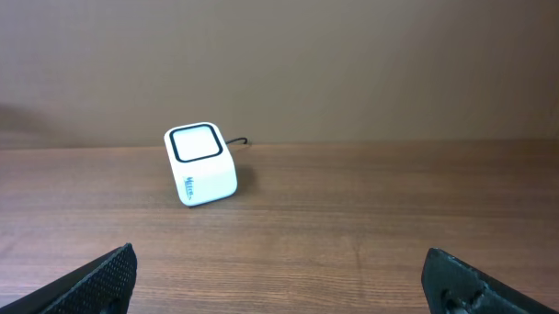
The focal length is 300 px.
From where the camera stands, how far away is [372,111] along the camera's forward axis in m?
0.591

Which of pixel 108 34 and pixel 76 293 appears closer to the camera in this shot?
pixel 76 293

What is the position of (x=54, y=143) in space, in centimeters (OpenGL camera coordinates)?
(-51.7, 3.1, -67.8)

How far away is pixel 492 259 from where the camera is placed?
1.079 ft

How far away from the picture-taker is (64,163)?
1.981 ft

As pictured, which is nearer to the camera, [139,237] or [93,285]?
[93,285]

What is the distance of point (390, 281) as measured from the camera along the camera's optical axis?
1.021 feet

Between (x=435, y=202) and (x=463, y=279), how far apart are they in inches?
15.63

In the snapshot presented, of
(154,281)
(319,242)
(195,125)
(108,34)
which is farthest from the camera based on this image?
(108,34)

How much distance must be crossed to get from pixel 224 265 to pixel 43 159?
1.763 feet

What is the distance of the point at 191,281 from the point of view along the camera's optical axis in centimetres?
32.4

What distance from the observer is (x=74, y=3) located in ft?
1.760

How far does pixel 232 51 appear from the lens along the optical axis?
558mm

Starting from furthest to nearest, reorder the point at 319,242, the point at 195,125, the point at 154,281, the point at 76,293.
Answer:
the point at 195,125 > the point at 319,242 > the point at 154,281 > the point at 76,293

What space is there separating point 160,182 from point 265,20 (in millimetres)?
341

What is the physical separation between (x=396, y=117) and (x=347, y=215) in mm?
279

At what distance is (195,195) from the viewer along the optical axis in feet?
1.448

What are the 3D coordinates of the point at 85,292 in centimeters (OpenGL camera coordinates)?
(-4.6, -3.2, -7.1)

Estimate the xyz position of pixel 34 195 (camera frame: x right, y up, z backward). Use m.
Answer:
(-0.415, -0.065, -0.500)

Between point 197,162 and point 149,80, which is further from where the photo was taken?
point 149,80

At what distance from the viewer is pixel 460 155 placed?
549mm

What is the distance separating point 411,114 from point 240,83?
13.52 inches

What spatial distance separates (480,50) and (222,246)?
54.6cm
